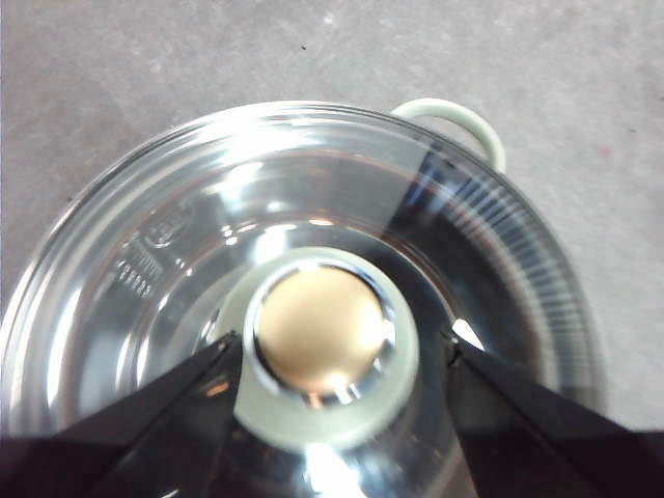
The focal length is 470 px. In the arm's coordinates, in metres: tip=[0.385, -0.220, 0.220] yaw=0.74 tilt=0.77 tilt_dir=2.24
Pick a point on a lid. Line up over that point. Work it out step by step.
Lid: pixel (188, 239)
Going straight down, the gripper lands at: (337, 350)
Gap right in the picture ≈ -0.070 m
Gap up in the picture ≈ 0.072 m
Picture right, in the arm's axes = (cos(yaw), sin(yaw)) = (cos(0.74), sin(0.74)) = (0.738, 0.674)
Picture up, in the arm's axes = (-sin(yaw), cos(yaw)) = (-0.674, 0.738)
Move = gap right × picture right + gap up × picture up = -0.070 × (0.738, 0.674) + 0.072 × (-0.674, 0.738) = (-0.100, 0.006) m
New position = tip + move = (0.385, -0.220) + (-0.100, 0.006) = (0.285, -0.214) m
Length of the move = √((-0.100)² + 0.006²) = 0.100 m
Lined up before moving (within 0.02 m)? 0.100 ≥ 0.02, so no
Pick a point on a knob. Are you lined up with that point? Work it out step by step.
Knob: pixel (316, 434)
Going straight down, the gripper lands at: (337, 350)
Gap right in the picture ≈ -0.005 m
Gap up in the picture ≈ -0.022 m
Picture right, in the arm's axes = (cos(yaw), sin(yaw)) = (cos(0.74), sin(0.74)) = (0.738, 0.674)
Picture up, in the arm's axes = (-sin(yaw), cos(yaw)) = (-0.674, 0.738)
Move = gap right × picture right + gap up × picture up = -0.005 × (0.738, 0.674) + (-0.022) × (-0.674, 0.738) = (0.011, -0.020) m
New position = tip + move = (0.385, -0.220) + (0.011, -0.020) = (0.396, -0.240) m
Length of the move = √(0.011² + (-0.020)²) = 0.023 m
Lined up (within 0.02 m)? 0.023 ≥ 0.02, so no
